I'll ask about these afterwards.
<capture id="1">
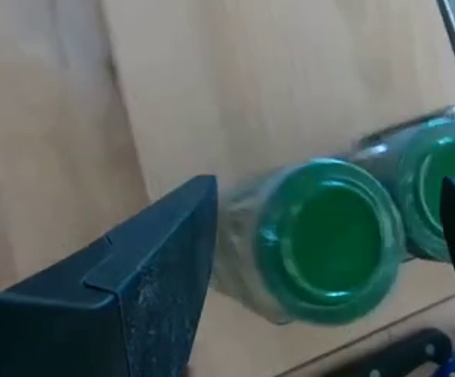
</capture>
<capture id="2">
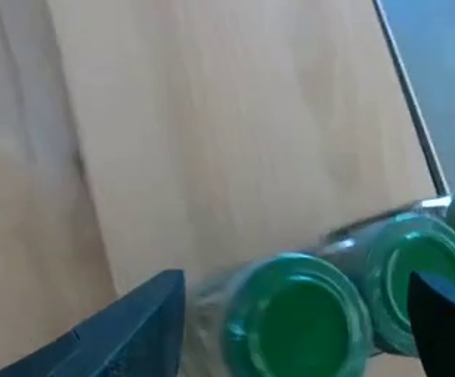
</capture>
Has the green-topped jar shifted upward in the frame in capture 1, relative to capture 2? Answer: Yes.
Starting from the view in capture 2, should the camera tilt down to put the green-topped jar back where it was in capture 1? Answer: Yes.
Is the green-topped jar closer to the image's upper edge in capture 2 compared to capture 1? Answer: No.
